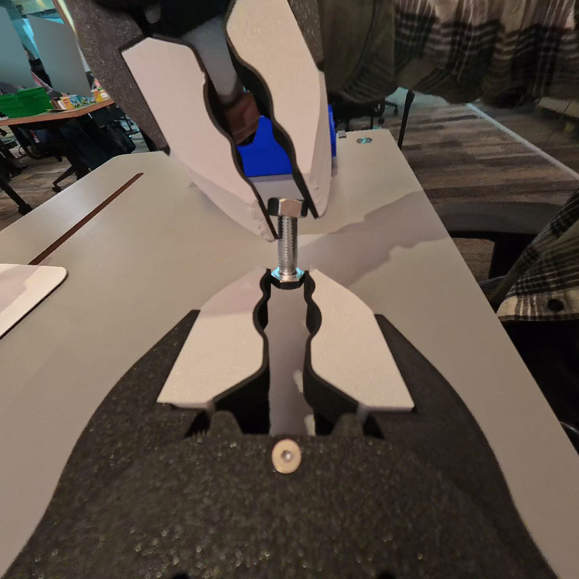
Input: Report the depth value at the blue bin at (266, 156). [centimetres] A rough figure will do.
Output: 46 cm
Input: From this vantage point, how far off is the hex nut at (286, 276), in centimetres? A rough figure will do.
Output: 12 cm
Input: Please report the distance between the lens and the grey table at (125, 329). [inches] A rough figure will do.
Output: 10 in
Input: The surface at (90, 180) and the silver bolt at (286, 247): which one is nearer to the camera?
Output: The silver bolt at (286, 247)
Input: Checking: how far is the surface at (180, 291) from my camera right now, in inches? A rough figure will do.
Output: 11 in
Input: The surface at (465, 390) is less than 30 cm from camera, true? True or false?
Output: True
